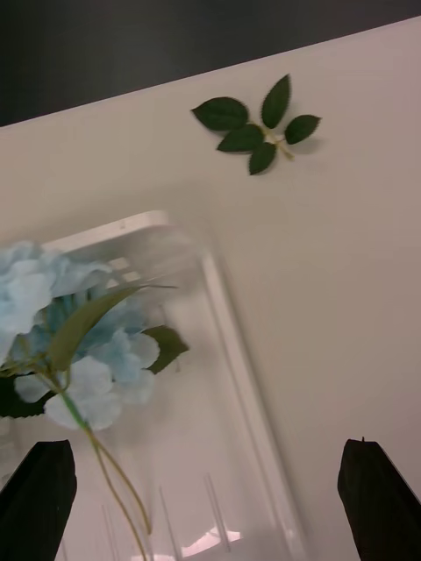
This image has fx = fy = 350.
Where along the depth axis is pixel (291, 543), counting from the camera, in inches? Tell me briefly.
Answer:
From where the picture was taken, pixel (291, 543) is about 11.9 in away.
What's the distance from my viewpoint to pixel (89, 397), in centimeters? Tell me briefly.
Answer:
Seen from the camera, pixel (89, 397) lies at a depth of 28.2 cm.
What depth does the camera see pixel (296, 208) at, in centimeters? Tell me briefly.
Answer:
The estimated depth of pixel (296, 208) from the camera is 40.1 cm.
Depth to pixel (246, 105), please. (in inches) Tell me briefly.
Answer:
The depth of pixel (246, 105) is 16.3 in.
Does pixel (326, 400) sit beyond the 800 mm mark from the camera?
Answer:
no
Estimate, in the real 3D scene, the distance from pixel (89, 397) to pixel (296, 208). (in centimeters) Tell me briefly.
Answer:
Between pixel (89, 397) and pixel (296, 208), the distance is 29.5 cm.
